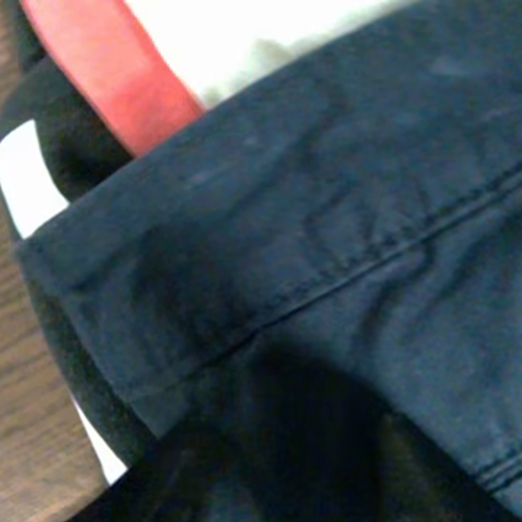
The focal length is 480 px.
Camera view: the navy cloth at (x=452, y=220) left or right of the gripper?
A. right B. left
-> A. right
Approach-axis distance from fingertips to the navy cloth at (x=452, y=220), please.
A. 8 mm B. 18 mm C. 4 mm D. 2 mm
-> B. 18 mm
